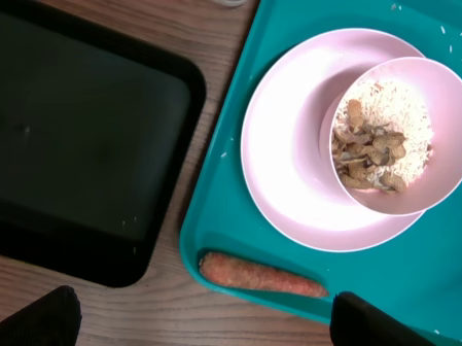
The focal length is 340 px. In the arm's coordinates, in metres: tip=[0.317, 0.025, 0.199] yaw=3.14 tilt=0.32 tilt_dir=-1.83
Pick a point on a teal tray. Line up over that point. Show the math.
Teal tray: pixel (447, 278)
Spot straight below the gripper: (187, 190)
Offset right in the picture ≈ 0.260 m
Offset up in the picture ≈ -0.090 m
Picture right, in the arm's axes = (cos(yaw), sin(yaw)) = (cos(3.14), sin(3.14)) = (-1.000, 0.002)
Picture up, in the arm's axes = (-sin(yaw), cos(yaw)) = (-0.002, -1.000)
Move = offset right × picture right + offset up × picture up = 0.260 × (-1.000, 0.002) + (-0.090) × (-0.002, -1.000) = (-0.260, 0.091) m
Target = tip + move = (0.317, 0.025) + (-0.260, 0.091) = (0.057, 0.116) m
Distance to move = √((-0.260)² + 0.091²) = 0.275 m
Already lined up (within 0.02 m)? 0.275 ≥ 0.02, so no
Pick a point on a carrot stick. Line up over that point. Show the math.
Carrot stick: pixel (229, 272)
Spot straight below the gripper: (187, 190)
Offset right in the picture ≈ 0.036 m
Offset up in the picture ≈ -0.066 m
Picture right, in the arm's axes = (cos(yaw), sin(yaw)) = (cos(3.14), sin(3.14)) = (-1.000, 0.002)
Picture up, in the arm's axes = (-sin(yaw), cos(yaw)) = (-0.002, -1.000)
Move = offset right × picture right + offset up × picture up = 0.036 × (-1.000, 0.002) + (-0.066) × (-0.002, -1.000) = (-0.036, 0.066) m
Target = tip + move = (0.317, 0.025) + (-0.036, 0.066) = (0.281, 0.091) m
Distance to move = √((-0.036)² + 0.066²) = 0.075 m
Already lined up (within 0.02 m)? 0.075 ≥ 0.02, so no
